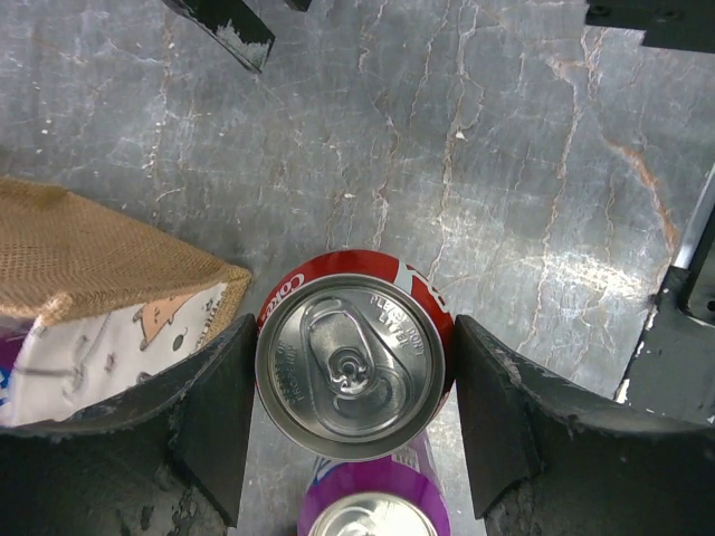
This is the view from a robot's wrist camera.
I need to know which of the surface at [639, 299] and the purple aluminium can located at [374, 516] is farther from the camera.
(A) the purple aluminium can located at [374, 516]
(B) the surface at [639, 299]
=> (B) the surface at [639, 299]
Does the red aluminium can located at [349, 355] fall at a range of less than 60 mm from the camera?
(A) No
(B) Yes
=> (A) No
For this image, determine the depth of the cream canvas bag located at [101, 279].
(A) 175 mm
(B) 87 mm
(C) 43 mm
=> (A) 175 mm
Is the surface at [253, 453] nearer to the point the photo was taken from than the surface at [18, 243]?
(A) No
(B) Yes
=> (A) No
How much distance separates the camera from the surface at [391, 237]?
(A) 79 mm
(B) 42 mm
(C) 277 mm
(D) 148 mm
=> (C) 277 mm
